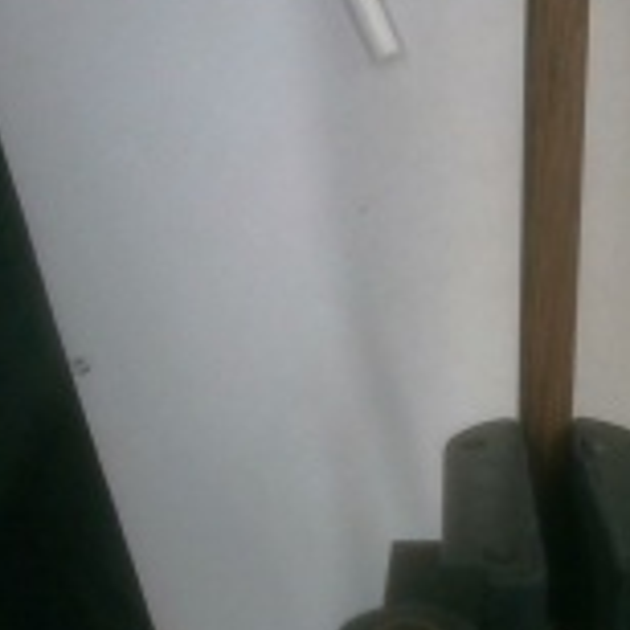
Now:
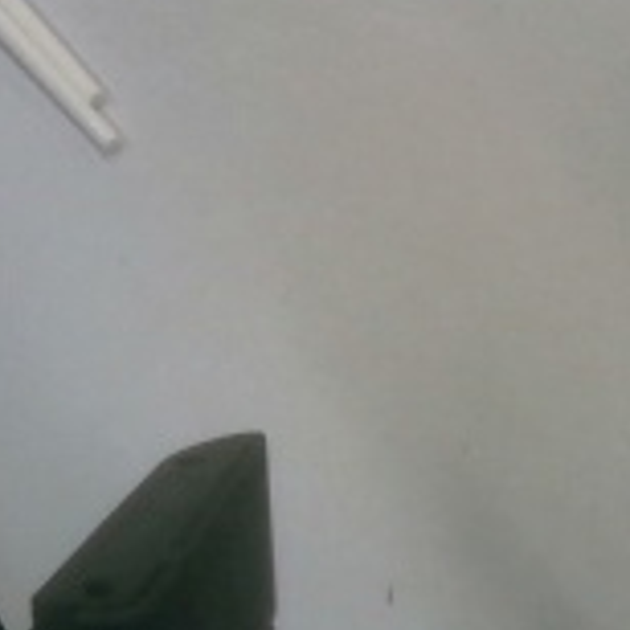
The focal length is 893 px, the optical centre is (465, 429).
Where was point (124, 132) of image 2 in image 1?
[404, 41]
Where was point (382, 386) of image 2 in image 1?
hidden
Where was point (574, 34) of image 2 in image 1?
out of view
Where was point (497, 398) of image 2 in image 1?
out of view
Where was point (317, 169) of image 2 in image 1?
[610, 169]
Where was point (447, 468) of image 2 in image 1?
out of view
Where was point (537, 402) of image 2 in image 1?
out of view
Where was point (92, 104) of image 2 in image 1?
out of view
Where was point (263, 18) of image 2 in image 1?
out of view
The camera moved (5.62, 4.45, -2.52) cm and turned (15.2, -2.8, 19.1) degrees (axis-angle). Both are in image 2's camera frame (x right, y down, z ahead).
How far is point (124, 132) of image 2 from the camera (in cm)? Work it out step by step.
In image 1: (404, 41)
Lens distortion: small
Without the rotation = (404, 41) rotated by (-15.2, 2.8, -19.1) degrees = (373, 326)
Parallax in x = 373 - 124 = 249 px
Pixels from centre = 373 - 465 = -92 px
Depth = (focal length · move right - pixels from centre · move ahead) / parallax = (893 · 5.62 - (-92) · (-2.52)) / 249 = (5018.66 - 231.84) / 249 = 4786.82 / 249 = 19.2 cm
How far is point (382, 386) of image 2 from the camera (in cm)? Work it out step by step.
In image 1: hidden, so can't triangulate
Depth ≈ 17.9 cm
